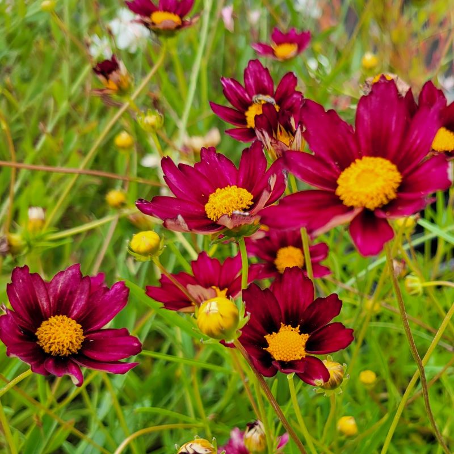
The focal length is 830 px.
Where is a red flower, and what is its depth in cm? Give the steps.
Pixel: (364, 169)
Edges: (273, 227), (438, 111)
Apparent size = sqrt((438 - 273)^2 + (227 - 111)^2) = 202 px
True size ≈ 3.9 cm
Distance from the camera = focal length * true size / apparent size = 830 * 3.9 / 202 = 16.0 cm
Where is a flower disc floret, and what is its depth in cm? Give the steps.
Pixel: (369, 183)
Edges: (336, 193), (400, 173)
Apparent size = sqrt((400 - 336)^2 + (193 - 173)^2) = 67 px
True size ≈ 1.3 cm
Distance from the camera = focal length * true size / apparent size = 830 * 1.3 / 67 = 16.1 cm
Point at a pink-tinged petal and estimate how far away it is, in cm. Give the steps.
Pixel: (381, 121)
Edges: (379, 155), (385, 80)
Apparent size = sqrt((385 - 379)^2 + (155 - 80)^2) = 75 px
True size ≈ 1.5 cm
Distance from the camera = focal length * true size / apparent size = 830 * 1.5 / 75 = 16.6 cm
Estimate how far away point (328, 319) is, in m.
0.174
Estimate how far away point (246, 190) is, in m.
0.174
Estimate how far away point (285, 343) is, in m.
0.174
